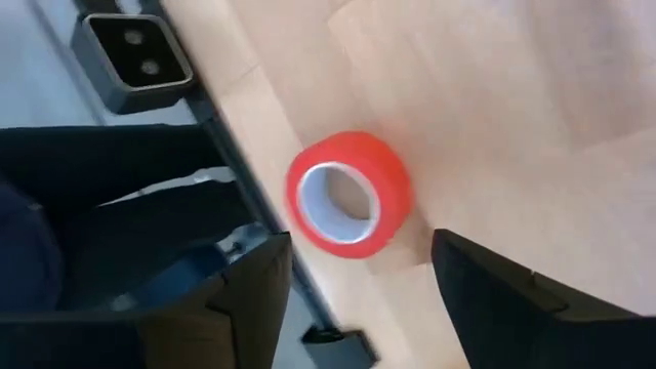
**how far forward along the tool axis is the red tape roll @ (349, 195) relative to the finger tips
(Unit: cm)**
7.7

